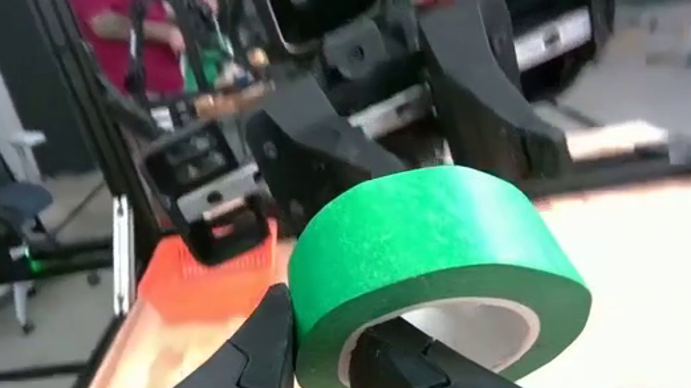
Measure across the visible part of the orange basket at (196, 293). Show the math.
Real span ≈ 15.2 cm
Edge pixels: (138, 288), (274, 266)
Span in pixels = √((274 − 138)² + (288 − 266)²) = 138 px
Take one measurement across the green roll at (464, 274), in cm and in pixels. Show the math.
Real span ≈ 5.6 cm
Edge pixels: (293, 303), (566, 257)
Span in pixels = √((566 − 293)² + (303 − 257)²) = 277 px
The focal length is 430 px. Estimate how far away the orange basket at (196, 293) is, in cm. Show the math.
Depth = focal length × real span ÷ span in pixels = 430 × 15.2 ÷ 138 = 47.4 cm
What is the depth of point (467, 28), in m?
0.131
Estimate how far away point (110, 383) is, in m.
0.439
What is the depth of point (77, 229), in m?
3.148
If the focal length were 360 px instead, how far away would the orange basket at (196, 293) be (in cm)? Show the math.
Depth = focal length × real span ÷ span in pixels = 360 × 15.2 ÷ 138 = 39.7 cm
